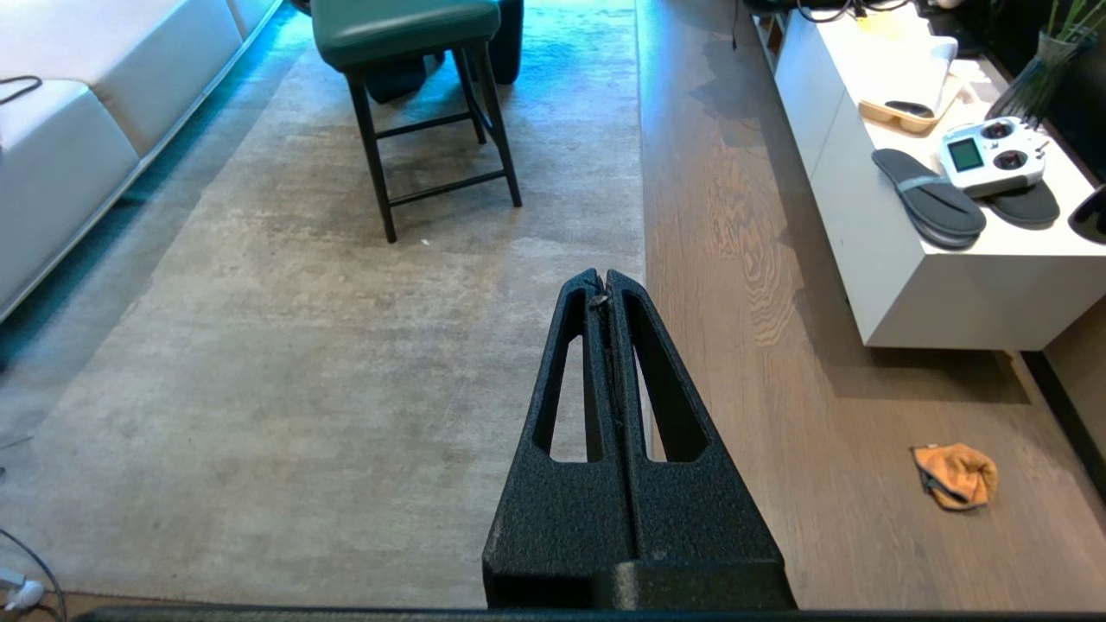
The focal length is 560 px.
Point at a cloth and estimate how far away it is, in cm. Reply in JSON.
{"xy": [955, 475], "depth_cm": 114.3}
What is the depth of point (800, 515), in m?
1.14
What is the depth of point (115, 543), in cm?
117.5
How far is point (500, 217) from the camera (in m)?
1.73
